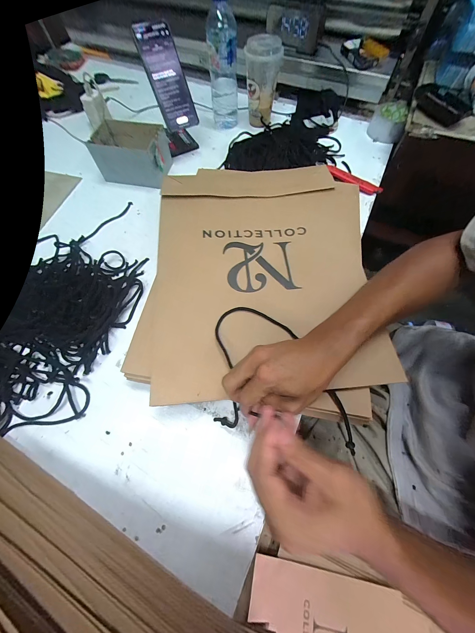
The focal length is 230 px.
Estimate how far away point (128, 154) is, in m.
0.480
